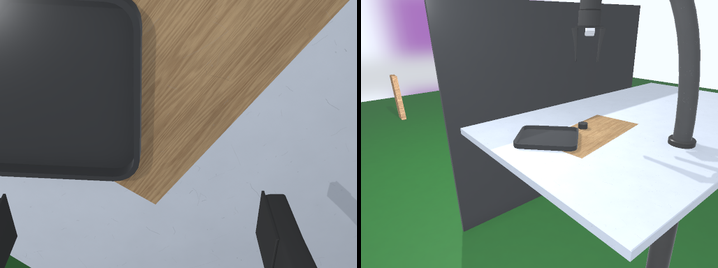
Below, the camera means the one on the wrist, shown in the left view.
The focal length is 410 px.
Query: Guess how far the point at 114,72 is from the lens.
Result: 39.7 centimeters
Query: How far away does the tray seen at 42,88 sit from the point where this was shot?
Result: 40.6 centimeters
Query: Note to self: check how much farther the point at 82,144 is from the camera than the point at 68,17.
Result: 7.2 centimeters
Query: Guess how far the point at 266,168 is from the lens.
Result: 46.1 centimeters
